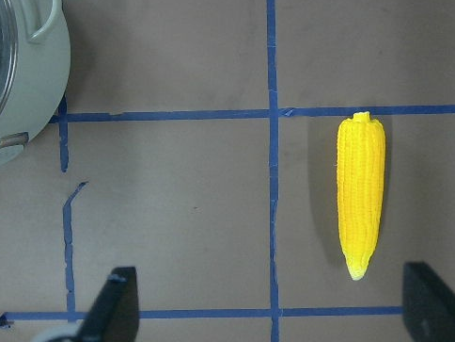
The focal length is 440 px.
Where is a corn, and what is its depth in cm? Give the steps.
Location: (361, 137)
Edge pixels: (357, 280), (362, 112)
Apparent size = sqrt((362 - 357)^2 + (280 - 112)^2) = 168 px
Real size: about 18.8 cm
Depth = focal length * real size / apparent size = 440 * 18.8 / 168 = 49.2 cm
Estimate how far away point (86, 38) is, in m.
0.496
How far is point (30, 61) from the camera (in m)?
0.385
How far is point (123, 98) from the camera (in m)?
0.501
